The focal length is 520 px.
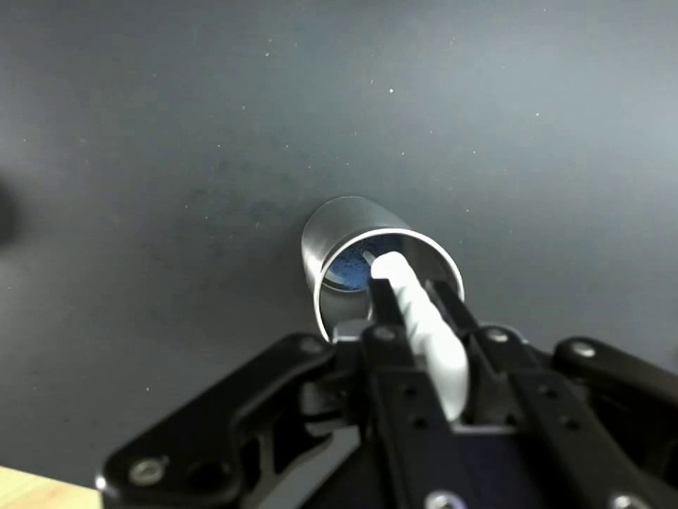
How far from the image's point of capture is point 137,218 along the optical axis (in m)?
0.50

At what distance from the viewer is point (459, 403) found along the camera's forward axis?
13.1 cm

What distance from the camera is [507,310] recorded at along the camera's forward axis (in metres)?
0.55

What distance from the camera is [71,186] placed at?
1.600ft

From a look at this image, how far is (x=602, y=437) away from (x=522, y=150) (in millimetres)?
469

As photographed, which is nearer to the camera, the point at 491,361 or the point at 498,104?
the point at 491,361

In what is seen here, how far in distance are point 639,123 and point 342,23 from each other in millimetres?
305

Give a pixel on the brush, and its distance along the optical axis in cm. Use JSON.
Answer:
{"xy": [426, 332], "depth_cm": 14.1}

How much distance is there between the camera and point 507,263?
53.6 centimetres

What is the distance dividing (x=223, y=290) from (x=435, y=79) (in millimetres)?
291

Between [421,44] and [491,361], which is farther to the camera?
[421,44]

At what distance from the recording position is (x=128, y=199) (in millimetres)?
494

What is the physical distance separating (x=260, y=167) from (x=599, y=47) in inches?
13.47

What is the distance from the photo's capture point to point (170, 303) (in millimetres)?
515

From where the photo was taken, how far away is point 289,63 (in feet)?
1.59

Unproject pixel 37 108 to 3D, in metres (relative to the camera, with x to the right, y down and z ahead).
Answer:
(-0.281, -0.136, 0.473)

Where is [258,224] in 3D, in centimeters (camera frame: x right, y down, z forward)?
(-7.9, -3.0, 50.8)

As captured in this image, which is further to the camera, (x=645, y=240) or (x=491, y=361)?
(x=645, y=240)
